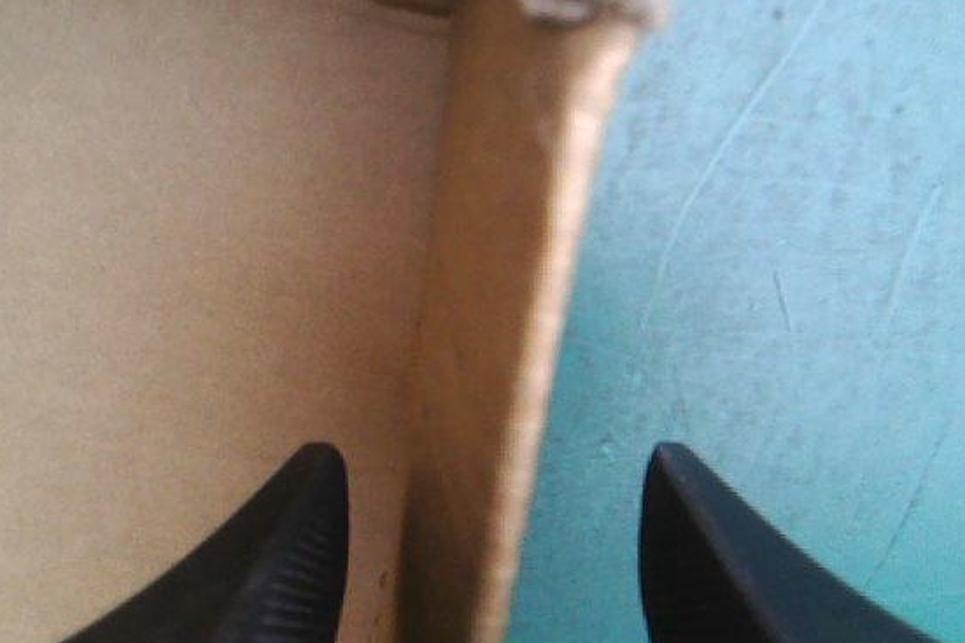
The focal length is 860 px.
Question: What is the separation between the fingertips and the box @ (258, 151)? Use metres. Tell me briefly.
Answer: It measures 0.086 m.

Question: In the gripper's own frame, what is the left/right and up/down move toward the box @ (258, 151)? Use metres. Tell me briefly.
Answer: Go 0.045 m left and 0.037 m up.

